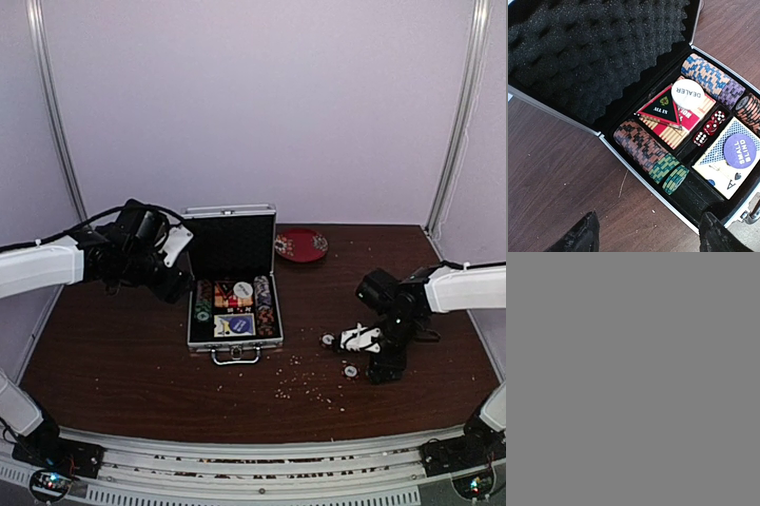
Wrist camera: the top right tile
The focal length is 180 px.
Based on this photo, what's the distance between the red deck near (684, 123) and the spot at pixel (629, 63)?
a: 0.105 m b: 0.058 m
Answer: a
Depth estimate for the red deck near (684, 123), please.
a: 0.228 m b: 0.390 m c: 0.667 m
Answer: a
The blue deck near (721, 168) from the spot at pixel (558, 123), distance?
a: 0.473 m b: 0.283 m
Answer: b
What's the camera's distance to the blue deck near (721, 168)?
a: 0.850 m b: 0.410 m c: 0.197 m
Answer: c
Say the depth of the spot at pixel (672, 215).
a: 0.218 m b: 0.422 m
Answer: a
Pick the nearer of the spot at pixel (749, 198) and the spot at pixel (712, 129).
a: the spot at pixel (749, 198) b: the spot at pixel (712, 129)
Answer: a
How far does the spot at pixel (704, 140) lie from the point of view of this shot?
a: 0.043 m b: 0.220 m c: 0.128 m d: 0.074 m
Answer: b
Along the viewing direction, how far away is the spot at pixel (541, 126)?
a: 0.199 m b: 0.075 m c: 0.123 m d: 0.324 m
Answer: d
